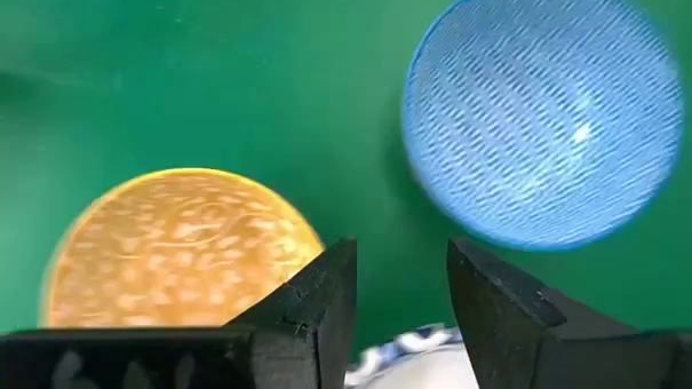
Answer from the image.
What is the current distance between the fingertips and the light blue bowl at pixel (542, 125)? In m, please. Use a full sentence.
Measured at the fingertips, my distance to the light blue bowl at pixel (542, 125) is 0.126 metres.
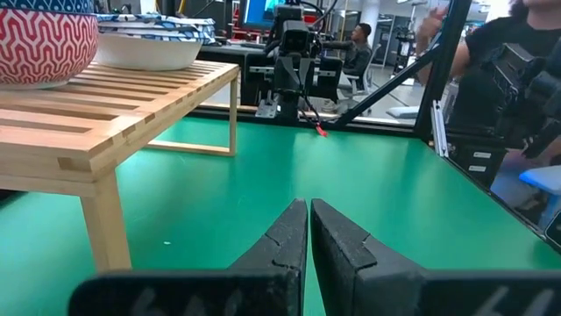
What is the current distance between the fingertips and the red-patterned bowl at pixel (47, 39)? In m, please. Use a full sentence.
Measured at the fingertips, my distance to the red-patterned bowl is 0.215 metres.
